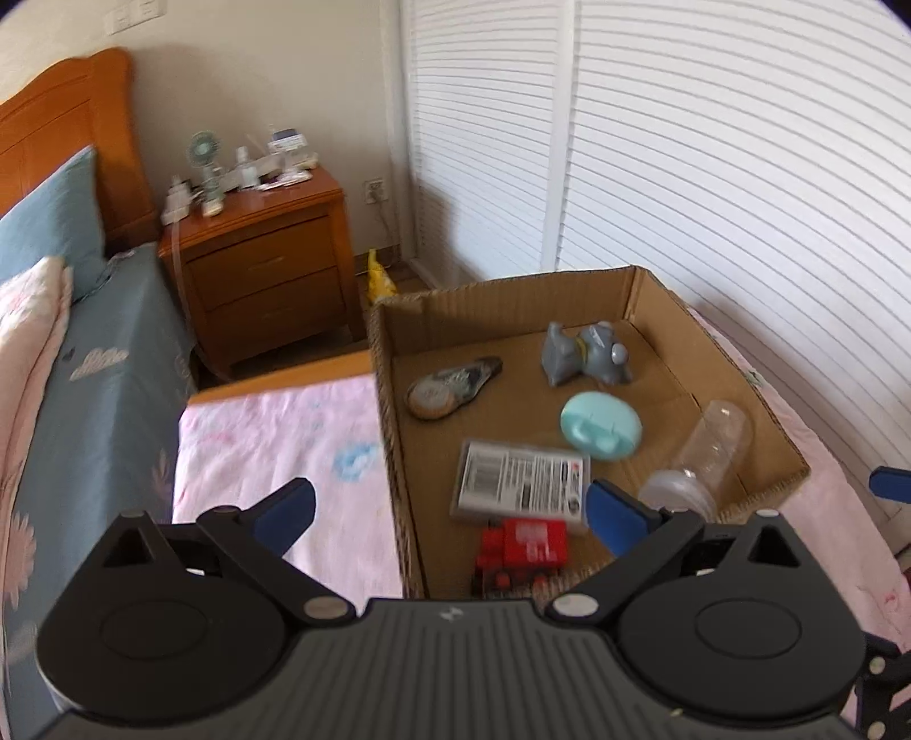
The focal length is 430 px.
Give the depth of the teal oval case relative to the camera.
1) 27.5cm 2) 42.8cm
1) 27.5cm
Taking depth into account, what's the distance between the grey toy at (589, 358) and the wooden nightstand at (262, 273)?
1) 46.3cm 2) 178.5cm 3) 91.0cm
3) 91.0cm
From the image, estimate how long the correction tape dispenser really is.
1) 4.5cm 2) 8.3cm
2) 8.3cm
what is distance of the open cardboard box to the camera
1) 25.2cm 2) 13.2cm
1) 25.2cm
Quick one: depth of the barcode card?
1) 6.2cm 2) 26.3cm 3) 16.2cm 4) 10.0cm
2) 26.3cm
